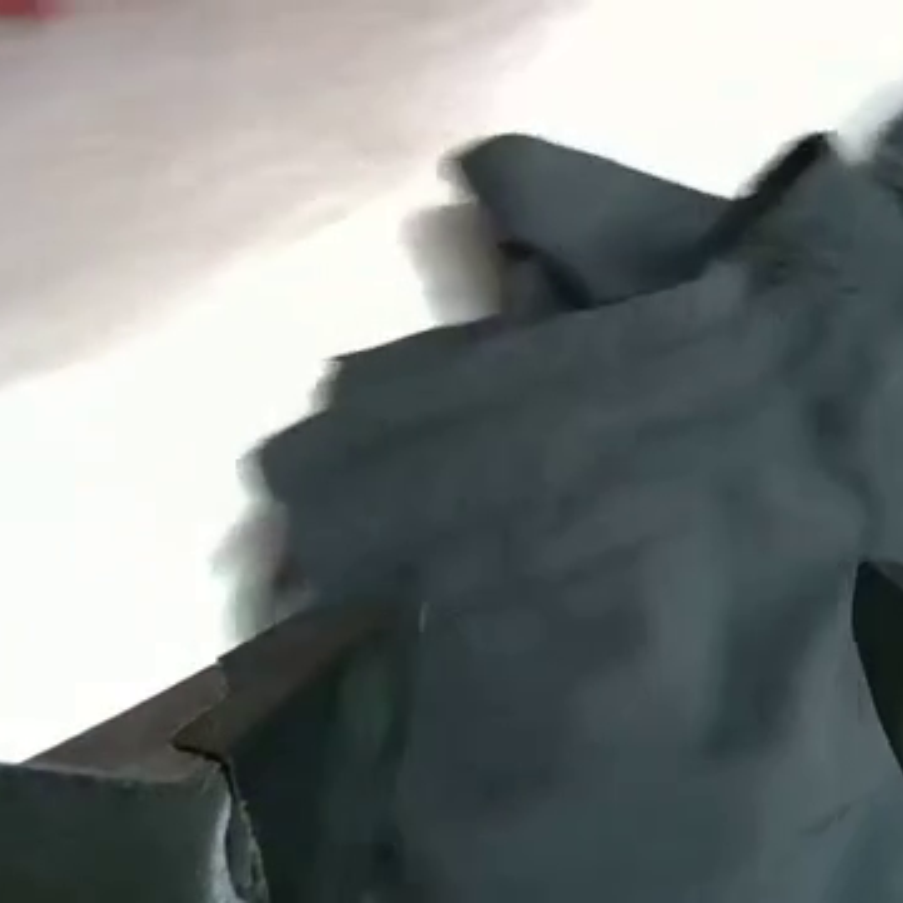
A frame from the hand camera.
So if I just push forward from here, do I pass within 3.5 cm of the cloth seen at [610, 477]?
yes
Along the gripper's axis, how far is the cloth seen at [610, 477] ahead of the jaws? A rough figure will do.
approx. 11 cm
